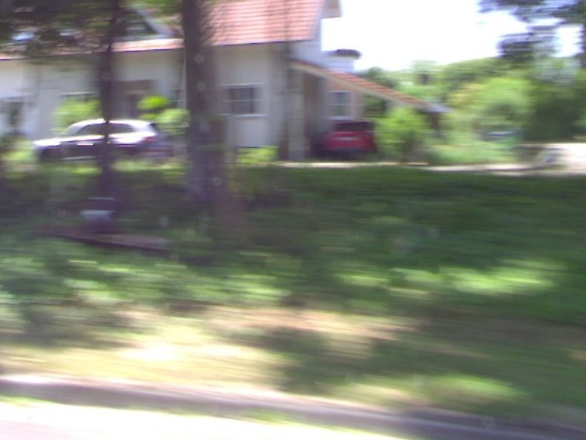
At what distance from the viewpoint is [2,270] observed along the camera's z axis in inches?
254

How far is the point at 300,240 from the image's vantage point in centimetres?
808

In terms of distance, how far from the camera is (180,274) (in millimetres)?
6363

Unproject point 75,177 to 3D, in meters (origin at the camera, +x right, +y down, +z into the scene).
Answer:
(-4.70, -0.85, 15.62)

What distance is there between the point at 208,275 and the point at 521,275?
2581 millimetres

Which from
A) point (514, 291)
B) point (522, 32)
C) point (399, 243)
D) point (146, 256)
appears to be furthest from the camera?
point (522, 32)

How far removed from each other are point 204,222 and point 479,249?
9.60ft

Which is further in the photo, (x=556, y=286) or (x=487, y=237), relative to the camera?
(x=487, y=237)

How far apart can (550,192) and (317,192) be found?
3391mm

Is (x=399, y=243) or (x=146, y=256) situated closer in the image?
(x=146, y=256)

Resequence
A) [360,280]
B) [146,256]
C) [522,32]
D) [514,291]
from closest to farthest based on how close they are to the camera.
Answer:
[514,291] → [360,280] → [146,256] → [522,32]

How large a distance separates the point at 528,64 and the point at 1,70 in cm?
2320

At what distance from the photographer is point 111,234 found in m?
7.93

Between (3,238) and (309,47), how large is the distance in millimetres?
22921

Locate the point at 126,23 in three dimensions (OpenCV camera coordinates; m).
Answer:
(-2.61, -3.00, 11.41)

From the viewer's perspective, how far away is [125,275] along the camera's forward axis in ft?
20.4

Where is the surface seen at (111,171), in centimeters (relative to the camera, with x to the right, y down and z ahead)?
(-249, -63, 999)

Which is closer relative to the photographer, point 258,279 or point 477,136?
point 258,279

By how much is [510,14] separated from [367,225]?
626 cm

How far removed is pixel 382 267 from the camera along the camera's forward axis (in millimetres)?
7154

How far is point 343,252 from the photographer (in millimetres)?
7520

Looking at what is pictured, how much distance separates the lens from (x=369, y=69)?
38.7 meters

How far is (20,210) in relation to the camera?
10483 millimetres
